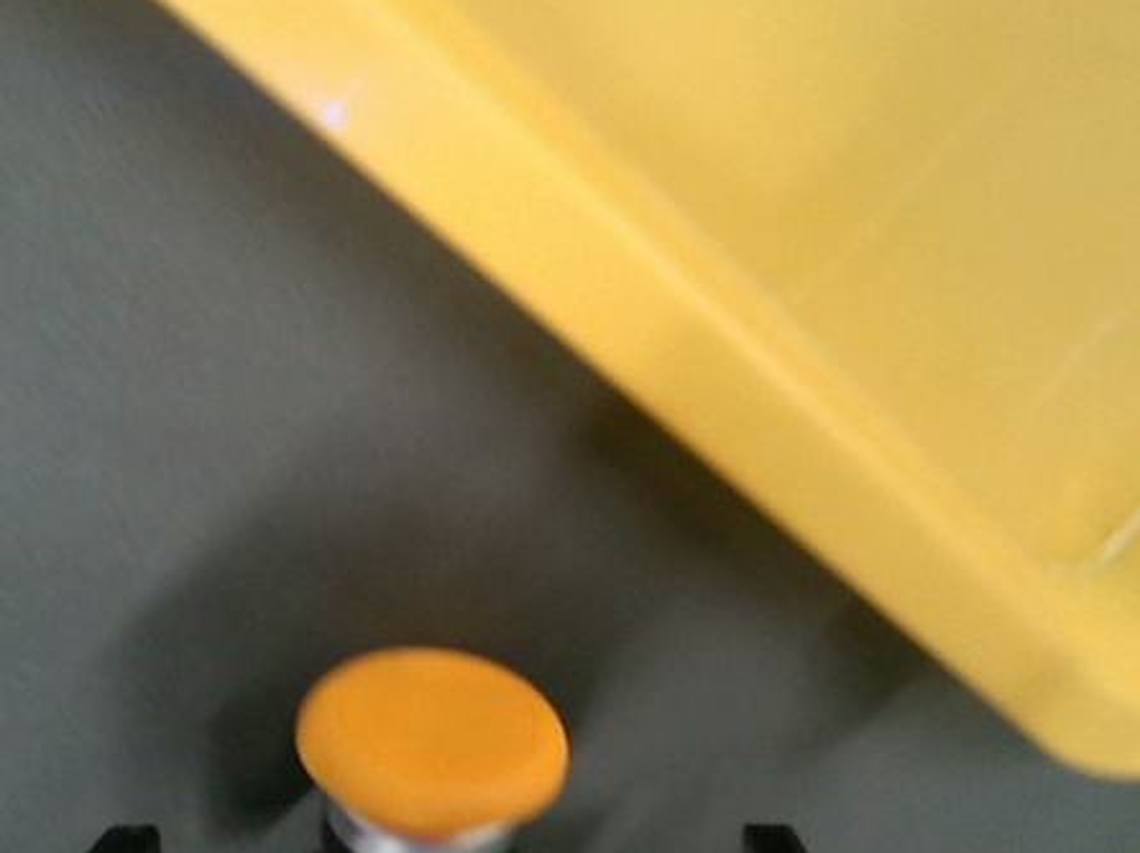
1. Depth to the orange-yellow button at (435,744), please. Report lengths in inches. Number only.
5.3
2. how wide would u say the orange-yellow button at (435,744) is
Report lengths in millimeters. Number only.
37
